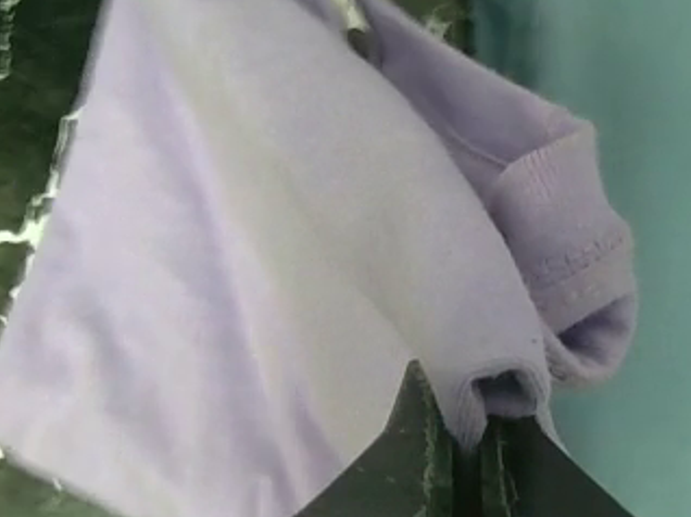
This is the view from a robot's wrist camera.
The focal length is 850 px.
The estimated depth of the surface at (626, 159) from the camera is 282 millimetres.
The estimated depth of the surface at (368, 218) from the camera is 145 millimetres.
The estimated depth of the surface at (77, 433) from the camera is 285 millimetres.
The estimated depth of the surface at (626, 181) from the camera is 283 millimetres.
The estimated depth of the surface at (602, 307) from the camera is 137 millimetres.
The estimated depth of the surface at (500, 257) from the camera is 130 millimetres.
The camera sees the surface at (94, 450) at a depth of 282 millimetres.
